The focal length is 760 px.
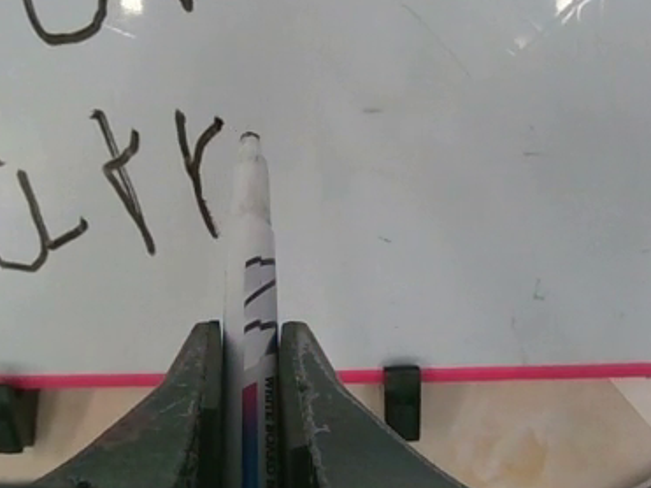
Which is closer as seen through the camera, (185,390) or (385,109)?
(185,390)

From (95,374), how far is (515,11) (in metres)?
0.196

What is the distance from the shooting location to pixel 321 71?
229mm

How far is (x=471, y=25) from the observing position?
0.221 metres

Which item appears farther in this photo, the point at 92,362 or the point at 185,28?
the point at 92,362

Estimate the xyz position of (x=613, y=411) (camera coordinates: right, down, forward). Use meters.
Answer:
(0.110, 0.064, 0.298)

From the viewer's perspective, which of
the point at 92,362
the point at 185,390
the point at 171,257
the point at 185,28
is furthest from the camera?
the point at 92,362

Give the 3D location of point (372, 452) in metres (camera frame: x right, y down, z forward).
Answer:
(0.005, 0.023, 0.084)

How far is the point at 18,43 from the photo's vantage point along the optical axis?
0.226 metres

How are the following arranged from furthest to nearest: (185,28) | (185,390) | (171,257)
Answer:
1. (171,257)
2. (185,28)
3. (185,390)

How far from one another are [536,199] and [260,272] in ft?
0.432

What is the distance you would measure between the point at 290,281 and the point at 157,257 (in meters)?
0.047

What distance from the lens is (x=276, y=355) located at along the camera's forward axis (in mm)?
120

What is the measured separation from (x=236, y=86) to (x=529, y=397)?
167mm

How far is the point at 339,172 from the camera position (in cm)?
24.4

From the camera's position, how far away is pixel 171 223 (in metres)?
0.255

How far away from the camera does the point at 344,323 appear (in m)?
0.272

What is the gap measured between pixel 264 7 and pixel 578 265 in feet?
0.436

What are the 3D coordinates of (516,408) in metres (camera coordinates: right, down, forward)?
(0.074, 0.064, 0.301)

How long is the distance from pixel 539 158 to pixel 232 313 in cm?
13.8

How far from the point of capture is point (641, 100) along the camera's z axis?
0.231 metres

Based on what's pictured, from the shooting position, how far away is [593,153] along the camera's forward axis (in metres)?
0.239

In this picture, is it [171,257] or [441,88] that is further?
[171,257]
